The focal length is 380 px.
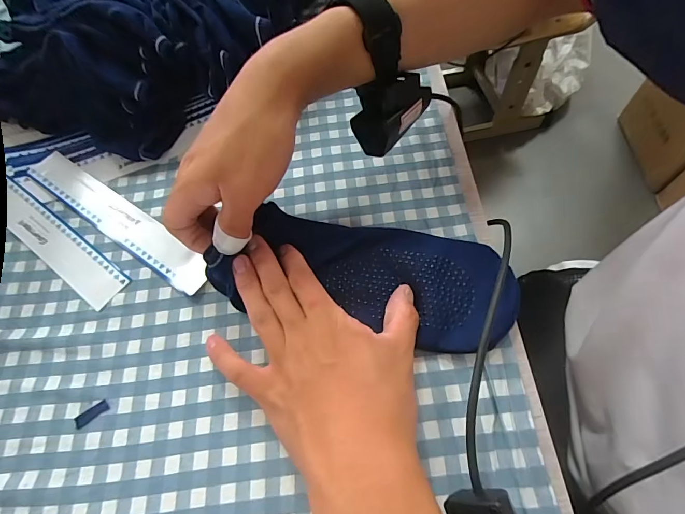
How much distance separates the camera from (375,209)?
31.9 centimetres

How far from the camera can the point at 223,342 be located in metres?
0.27

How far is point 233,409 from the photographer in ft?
0.84

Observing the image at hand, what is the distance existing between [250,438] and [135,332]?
121 mm

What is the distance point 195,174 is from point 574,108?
1487mm

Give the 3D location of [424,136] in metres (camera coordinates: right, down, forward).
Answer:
(0.077, -0.113, 0.352)

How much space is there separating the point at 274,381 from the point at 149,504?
108mm

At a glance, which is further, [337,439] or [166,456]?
[166,456]

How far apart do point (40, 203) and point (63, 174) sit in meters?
0.03

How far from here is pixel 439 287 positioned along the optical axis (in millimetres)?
272

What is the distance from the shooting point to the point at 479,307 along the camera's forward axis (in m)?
0.27

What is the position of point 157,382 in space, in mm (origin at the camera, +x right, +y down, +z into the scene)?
(-131, 89, 267)

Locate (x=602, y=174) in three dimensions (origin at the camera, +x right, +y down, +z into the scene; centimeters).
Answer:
(85.7, -27.3, 124.2)

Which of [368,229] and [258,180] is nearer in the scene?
[258,180]

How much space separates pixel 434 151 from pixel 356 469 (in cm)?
26.8

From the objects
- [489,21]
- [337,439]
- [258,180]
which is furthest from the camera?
[489,21]

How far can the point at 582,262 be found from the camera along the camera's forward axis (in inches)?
19.55

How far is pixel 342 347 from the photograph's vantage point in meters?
0.23

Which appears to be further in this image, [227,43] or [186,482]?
[227,43]

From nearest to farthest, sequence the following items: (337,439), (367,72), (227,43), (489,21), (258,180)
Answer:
(337,439) < (258,180) < (367,72) < (489,21) < (227,43)

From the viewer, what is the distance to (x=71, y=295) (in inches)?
11.93

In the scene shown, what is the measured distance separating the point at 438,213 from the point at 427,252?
0.04 meters

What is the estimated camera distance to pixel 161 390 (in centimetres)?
26.5
